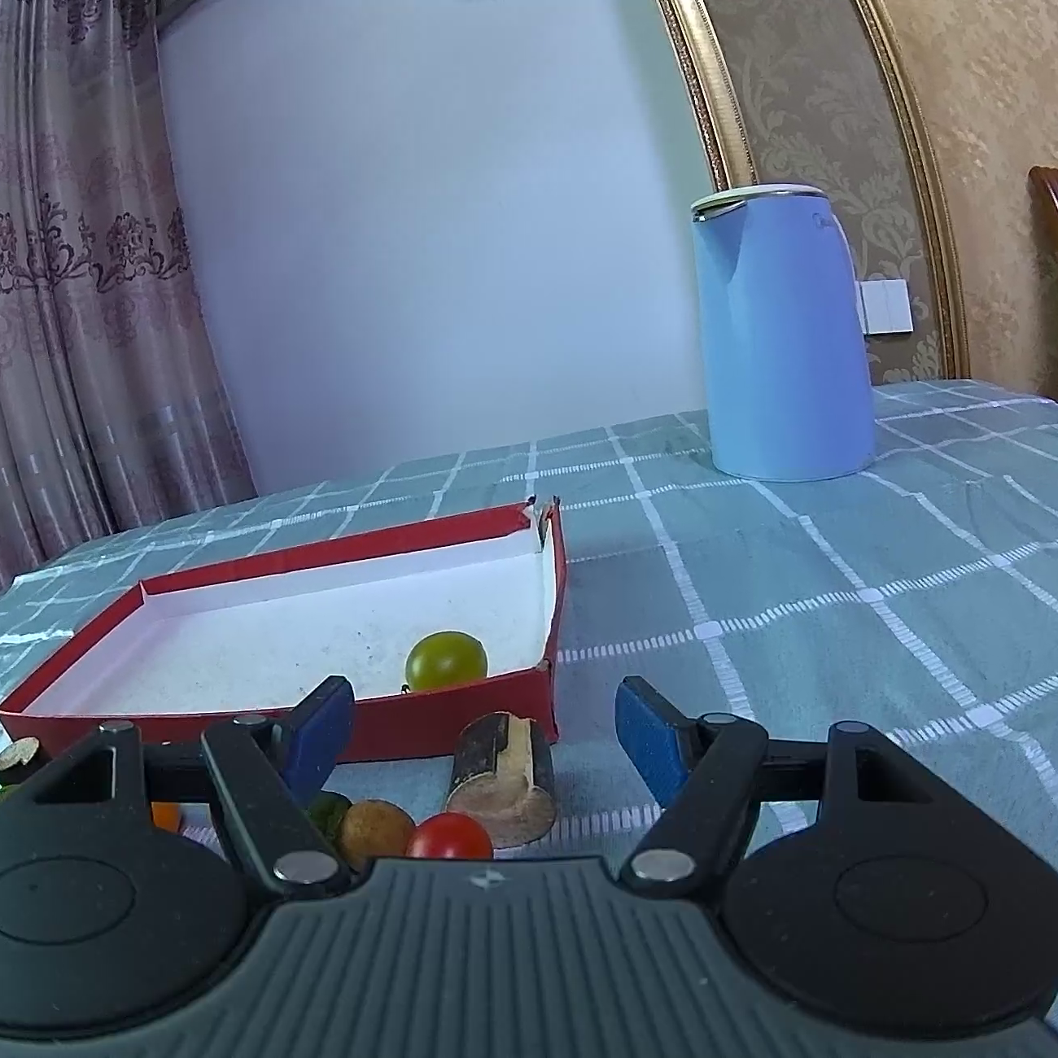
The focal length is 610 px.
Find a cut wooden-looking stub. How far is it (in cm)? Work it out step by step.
Position in the image: (502, 769)
Edges: (450, 780), (553, 780)
Apparent size = 553 − 450 = 103 px
Physical size ≈ 3.1 cm
Distance = focal length × physical size / apparent size = 610 × 3.1 / 103 = 18.4 cm
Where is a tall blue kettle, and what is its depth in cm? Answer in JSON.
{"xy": [785, 334], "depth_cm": 39.5}
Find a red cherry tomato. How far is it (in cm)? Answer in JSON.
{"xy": [450, 836], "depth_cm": 16.0}
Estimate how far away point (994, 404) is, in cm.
49.8
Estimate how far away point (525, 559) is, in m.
0.38
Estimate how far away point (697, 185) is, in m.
0.91
